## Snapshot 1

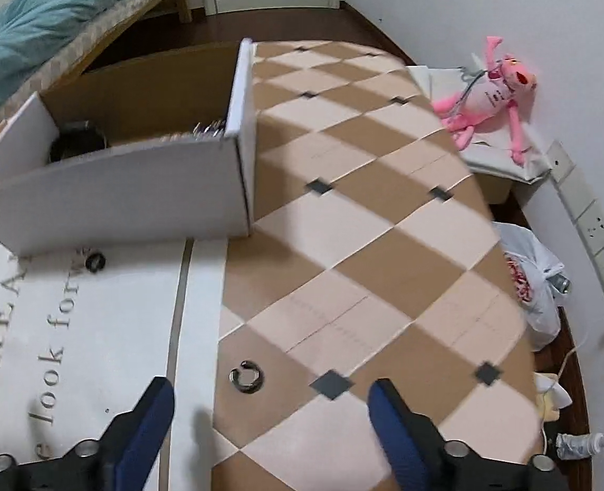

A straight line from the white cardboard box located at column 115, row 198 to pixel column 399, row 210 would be 16 centimetres long.
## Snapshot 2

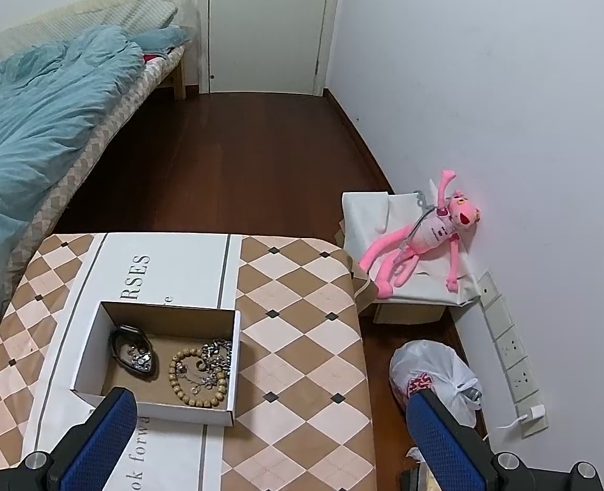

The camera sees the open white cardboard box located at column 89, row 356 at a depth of 30 centimetres.
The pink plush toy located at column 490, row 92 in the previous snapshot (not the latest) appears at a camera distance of 63 centimetres.
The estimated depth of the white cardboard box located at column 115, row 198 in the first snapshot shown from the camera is 14 centimetres.
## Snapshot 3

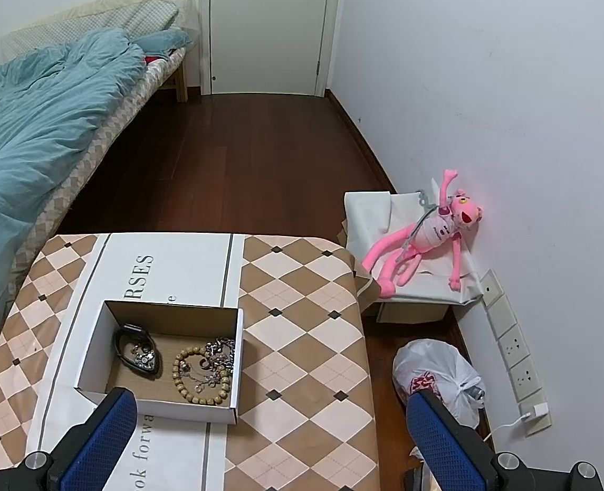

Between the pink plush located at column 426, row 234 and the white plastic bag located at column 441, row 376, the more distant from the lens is the pink plush.
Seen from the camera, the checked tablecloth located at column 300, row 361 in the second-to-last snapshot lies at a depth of 39 centimetres.
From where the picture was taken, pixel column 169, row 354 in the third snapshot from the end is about 14 centimetres away.
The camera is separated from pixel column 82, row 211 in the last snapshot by 120 centimetres.
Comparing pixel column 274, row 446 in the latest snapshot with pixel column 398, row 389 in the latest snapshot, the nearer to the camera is pixel column 274, row 446 in the latest snapshot.
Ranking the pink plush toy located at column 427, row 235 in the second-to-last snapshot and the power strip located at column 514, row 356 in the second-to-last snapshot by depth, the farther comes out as the pink plush toy.
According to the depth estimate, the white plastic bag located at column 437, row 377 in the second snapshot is 69 centimetres from the camera.
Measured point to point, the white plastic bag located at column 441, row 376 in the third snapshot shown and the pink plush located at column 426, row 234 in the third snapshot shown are 40 centimetres apart.
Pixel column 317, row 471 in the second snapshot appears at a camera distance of 30 centimetres.
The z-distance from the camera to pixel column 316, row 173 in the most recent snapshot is 155 centimetres.
